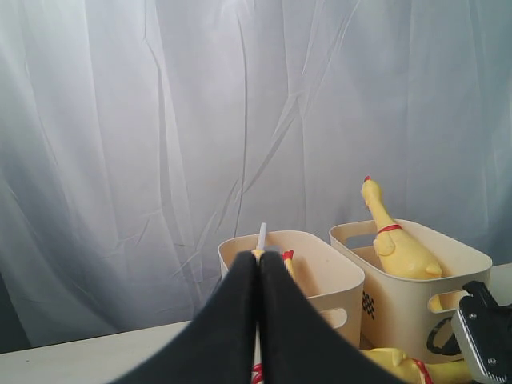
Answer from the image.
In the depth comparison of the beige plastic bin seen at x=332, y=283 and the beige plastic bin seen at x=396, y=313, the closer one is the beige plastic bin seen at x=396, y=313.
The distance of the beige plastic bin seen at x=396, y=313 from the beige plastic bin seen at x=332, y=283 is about 5 in.
